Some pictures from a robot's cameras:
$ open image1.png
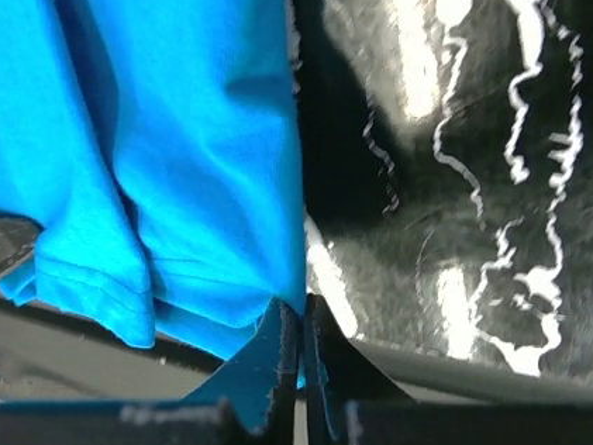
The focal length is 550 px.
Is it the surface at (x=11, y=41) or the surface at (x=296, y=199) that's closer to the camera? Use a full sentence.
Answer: In the depth comparison of the surface at (x=11, y=41) and the surface at (x=296, y=199), the closer one is the surface at (x=296, y=199).
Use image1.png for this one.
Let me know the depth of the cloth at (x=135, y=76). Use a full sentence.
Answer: The distance between the lens and the cloth at (x=135, y=76) is 0.150m.
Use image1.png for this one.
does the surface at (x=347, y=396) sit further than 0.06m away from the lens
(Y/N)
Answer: Y
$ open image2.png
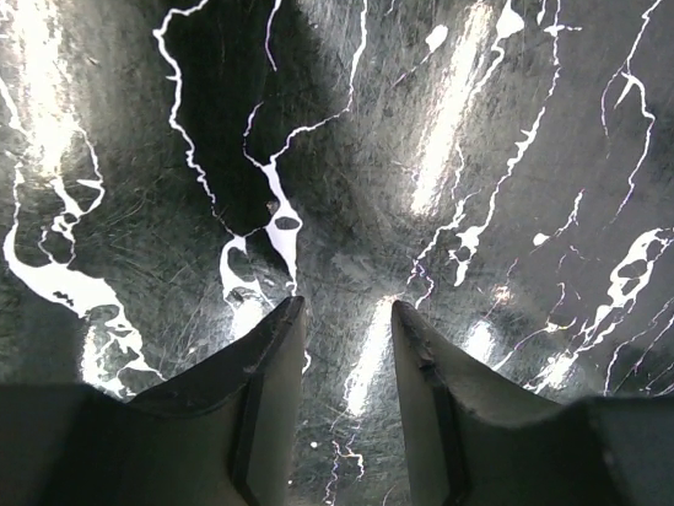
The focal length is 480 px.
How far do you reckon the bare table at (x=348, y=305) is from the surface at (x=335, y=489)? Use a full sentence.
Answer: The vector from the bare table at (x=348, y=305) to the surface at (x=335, y=489) has a length of 0.129m.
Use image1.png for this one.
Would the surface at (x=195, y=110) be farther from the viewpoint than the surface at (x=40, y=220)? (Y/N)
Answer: N
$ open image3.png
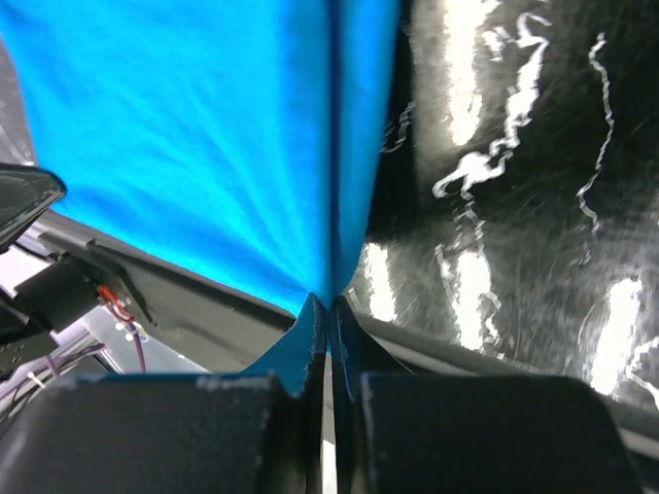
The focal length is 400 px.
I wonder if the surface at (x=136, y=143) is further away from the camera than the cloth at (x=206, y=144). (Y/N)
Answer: Y
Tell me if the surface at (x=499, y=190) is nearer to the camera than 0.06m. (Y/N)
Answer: N
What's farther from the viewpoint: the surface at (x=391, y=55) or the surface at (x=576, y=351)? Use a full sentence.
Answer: In this photo, of the surface at (x=391, y=55) and the surface at (x=576, y=351), the more distant one is the surface at (x=576, y=351).
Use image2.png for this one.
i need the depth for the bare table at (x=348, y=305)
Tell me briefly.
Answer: The depth at the bare table at (x=348, y=305) is 0.171m.
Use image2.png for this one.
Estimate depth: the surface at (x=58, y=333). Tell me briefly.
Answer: The surface at (x=58, y=333) appears at a camera distance of 0.146m.
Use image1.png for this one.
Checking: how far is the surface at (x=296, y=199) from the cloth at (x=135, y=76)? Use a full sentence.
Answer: Going straight from the surface at (x=296, y=199) to the cloth at (x=135, y=76) covers 0.056m.
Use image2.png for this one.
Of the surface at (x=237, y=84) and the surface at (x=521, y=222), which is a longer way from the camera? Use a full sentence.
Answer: Of the surface at (x=237, y=84) and the surface at (x=521, y=222), the more distant from the viewpoint is the surface at (x=521, y=222).
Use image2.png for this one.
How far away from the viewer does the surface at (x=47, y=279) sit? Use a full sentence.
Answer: The range from the camera to the surface at (x=47, y=279) is 0.134m.
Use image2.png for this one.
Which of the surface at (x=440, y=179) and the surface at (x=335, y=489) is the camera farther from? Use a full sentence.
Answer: As for the surface at (x=440, y=179) and the surface at (x=335, y=489), the farther away is the surface at (x=335, y=489).
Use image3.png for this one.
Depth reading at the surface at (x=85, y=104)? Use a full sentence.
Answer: The estimated depth of the surface at (x=85, y=104) from the camera is 0.199m.
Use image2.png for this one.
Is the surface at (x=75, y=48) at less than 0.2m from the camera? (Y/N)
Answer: Y
